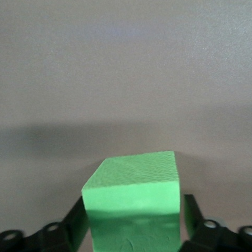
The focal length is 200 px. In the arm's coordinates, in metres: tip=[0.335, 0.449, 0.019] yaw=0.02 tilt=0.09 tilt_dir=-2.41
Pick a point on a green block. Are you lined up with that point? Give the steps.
Green block: at (133, 202)
Going straight down, the gripper lands at: (137, 201)
Offset right in the image: about 0.002 m
Offset up in the image: about 0.023 m
Image right, in the arm's axes = (cos(yaw), sin(yaw)) = (cos(0.02), sin(0.02)) = (1.000, 0.020)
Image up, in the arm's axes = (-sin(yaw), cos(yaw)) = (-0.020, 1.000)
Move = offset right * image right + offset up * image up = 0.002 * (1.000, 0.020) + 0.023 * (-0.020, 1.000) = (0.002, 0.023) m
Target = tip + move = (0.335, 0.449) + (0.002, 0.023) = (0.337, 0.472) m
Length of the move = sqrt(0.002^2 + 0.023^2) = 0.023 m
Lined up (within 0.02 m)? 0.023 >= 0.02, so no
